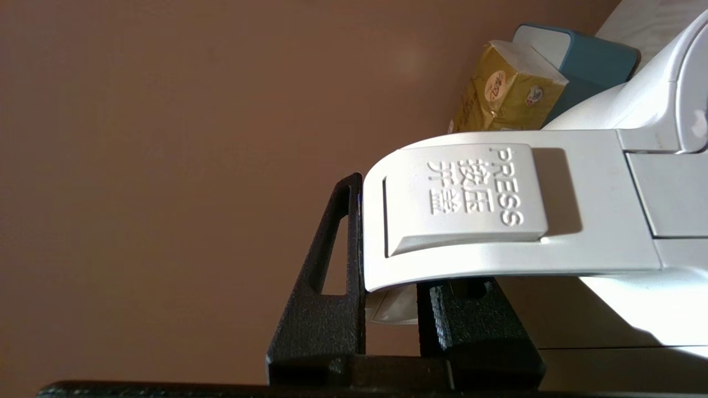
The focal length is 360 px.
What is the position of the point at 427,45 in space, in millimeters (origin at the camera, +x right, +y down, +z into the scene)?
(102, -217, 500)

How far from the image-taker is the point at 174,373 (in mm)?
536

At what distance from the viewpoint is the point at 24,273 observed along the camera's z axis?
47.3 cm

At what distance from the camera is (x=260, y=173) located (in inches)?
19.60

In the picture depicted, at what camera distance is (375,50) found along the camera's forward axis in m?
0.489

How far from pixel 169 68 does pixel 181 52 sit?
2.5 cm

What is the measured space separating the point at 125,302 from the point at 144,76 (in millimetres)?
307

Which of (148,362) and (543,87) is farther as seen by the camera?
(148,362)

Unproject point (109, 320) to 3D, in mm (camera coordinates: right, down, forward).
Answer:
(-342, 166, 503)

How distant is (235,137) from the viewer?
1.578ft

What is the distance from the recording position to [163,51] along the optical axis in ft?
1.448

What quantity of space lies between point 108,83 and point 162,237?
0.204 meters

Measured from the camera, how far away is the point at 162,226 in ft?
1.605

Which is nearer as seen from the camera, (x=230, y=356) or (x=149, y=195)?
(x=149, y=195)

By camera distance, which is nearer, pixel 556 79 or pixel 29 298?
pixel 556 79

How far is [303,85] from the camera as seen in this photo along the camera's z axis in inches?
18.98

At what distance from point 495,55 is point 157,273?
0.513 metres
